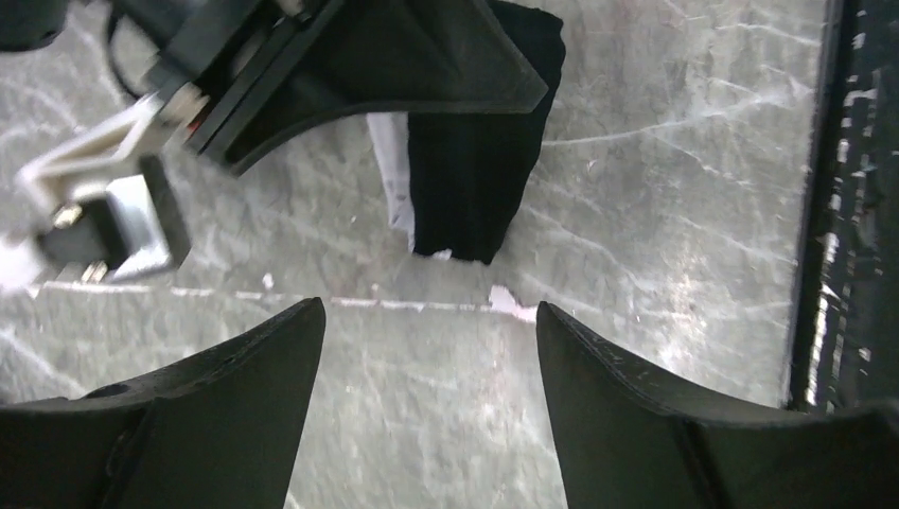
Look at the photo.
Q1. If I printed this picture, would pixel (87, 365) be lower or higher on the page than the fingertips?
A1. lower

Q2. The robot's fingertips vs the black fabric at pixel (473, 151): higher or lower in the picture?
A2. lower

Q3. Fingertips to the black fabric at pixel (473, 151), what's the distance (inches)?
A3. 3.4

